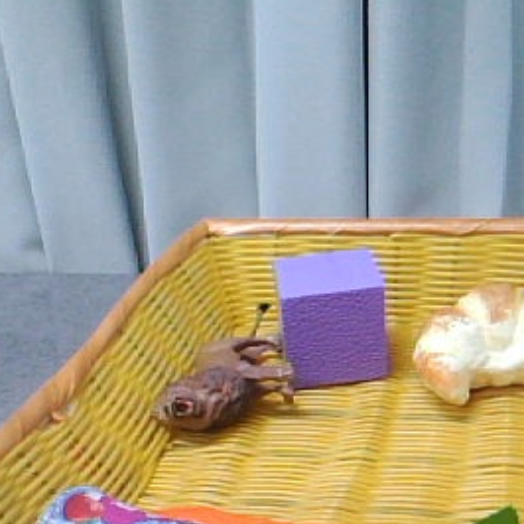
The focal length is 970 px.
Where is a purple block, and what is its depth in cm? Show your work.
Pixel: (331, 294)
Edges: (326, 252), (341, 383)
Size in the image = sqrt((341 - 326)^2 + (383 - 252)^2) = 132 px
True size ≈ 8.0 cm
Distance = focal length * true size / size in the image = 970 * 8.0 / 132 = 58.8 cm
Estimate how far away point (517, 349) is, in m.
0.53
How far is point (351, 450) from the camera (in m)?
0.51
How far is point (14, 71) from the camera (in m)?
0.76
